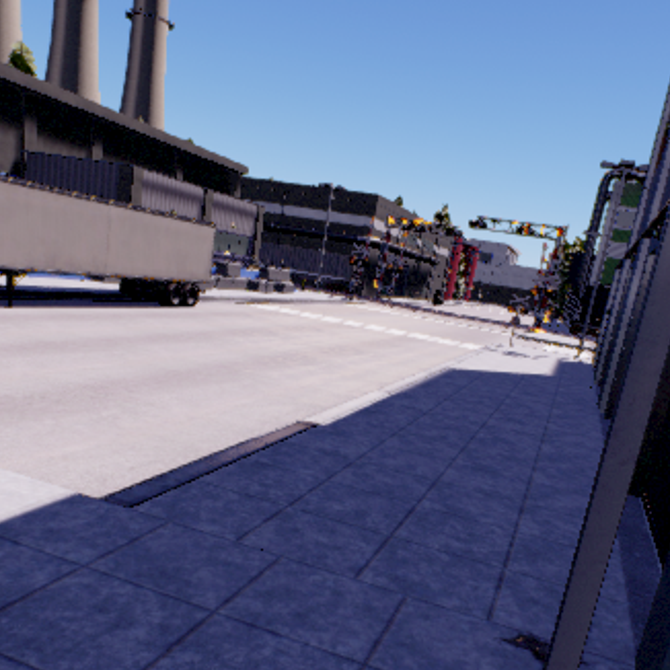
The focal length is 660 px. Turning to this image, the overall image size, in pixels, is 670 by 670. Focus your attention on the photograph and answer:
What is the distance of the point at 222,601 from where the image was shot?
5063mm

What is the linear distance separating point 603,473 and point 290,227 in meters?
74.2

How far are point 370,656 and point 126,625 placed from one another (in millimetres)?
1808

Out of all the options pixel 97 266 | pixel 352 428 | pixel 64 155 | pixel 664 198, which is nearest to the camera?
pixel 352 428

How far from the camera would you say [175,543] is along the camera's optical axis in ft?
19.7

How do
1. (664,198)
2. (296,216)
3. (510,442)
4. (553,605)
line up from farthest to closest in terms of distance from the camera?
(296,216), (664,198), (510,442), (553,605)

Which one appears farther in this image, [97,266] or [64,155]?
[64,155]

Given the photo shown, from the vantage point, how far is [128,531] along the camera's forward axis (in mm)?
6103

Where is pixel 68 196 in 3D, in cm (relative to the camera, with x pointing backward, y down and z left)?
(-2370, -450, 908)

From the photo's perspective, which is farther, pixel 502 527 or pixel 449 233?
pixel 449 233

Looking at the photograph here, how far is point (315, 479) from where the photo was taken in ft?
27.9

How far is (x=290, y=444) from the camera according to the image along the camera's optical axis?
32.9ft

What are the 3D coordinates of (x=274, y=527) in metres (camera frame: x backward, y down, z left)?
(-6.73, 2.06, 0.64)

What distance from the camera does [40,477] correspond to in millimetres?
7816

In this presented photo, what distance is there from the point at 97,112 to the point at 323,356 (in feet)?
109

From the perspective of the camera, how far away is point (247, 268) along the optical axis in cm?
5200

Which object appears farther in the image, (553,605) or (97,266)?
(97,266)

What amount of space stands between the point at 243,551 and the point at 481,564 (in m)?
2.50

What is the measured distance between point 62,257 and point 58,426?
600 inches

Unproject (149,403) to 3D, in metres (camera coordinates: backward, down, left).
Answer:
(-12.29, 1.36, 3.47)

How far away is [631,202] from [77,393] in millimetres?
64216

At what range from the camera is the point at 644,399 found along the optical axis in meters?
3.59

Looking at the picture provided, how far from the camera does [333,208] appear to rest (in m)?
76.2
